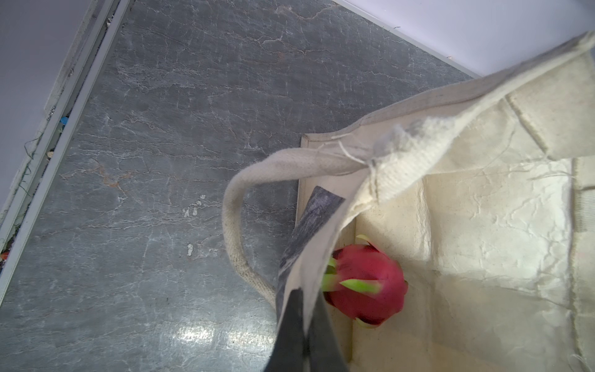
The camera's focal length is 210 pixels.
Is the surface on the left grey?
Yes, it's grey.

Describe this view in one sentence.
A wrist camera looks down at an open cream fabric bag or basket with a rope handle on a grey marbled surface, with a pinkish-red dragon fruit inside and dark gripper fingers at the bottom edge.

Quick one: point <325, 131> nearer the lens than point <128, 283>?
No.

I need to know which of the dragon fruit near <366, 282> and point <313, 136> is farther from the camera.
Point <313, 136>.

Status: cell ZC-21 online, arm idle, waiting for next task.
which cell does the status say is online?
The status says cell ZC-21 is online.

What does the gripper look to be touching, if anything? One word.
Bag

